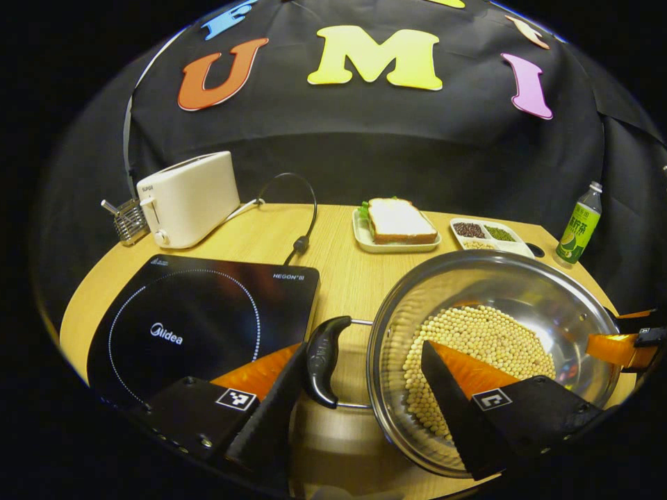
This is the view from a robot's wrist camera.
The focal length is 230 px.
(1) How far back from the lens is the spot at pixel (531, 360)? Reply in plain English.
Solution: From the lens, the spot at pixel (531, 360) is about 12.4 cm away.
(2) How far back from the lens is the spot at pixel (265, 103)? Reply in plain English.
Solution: From the lens, the spot at pixel (265, 103) is about 43.6 cm away.
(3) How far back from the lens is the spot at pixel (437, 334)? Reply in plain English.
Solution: From the lens, the spot at pixel (437, 334) is about 17.8 cm away.
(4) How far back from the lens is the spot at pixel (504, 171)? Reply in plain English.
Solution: From the lens, the spot at pixel (504, 171) is about 43.7 cm away.
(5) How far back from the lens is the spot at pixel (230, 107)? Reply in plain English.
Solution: From the lens, the spot at pixel (230, 107) is about 43.8 cm away.
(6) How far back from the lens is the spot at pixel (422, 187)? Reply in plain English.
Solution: From the lens, the spot at pixel (422, 187) is about 52.6 cm away.
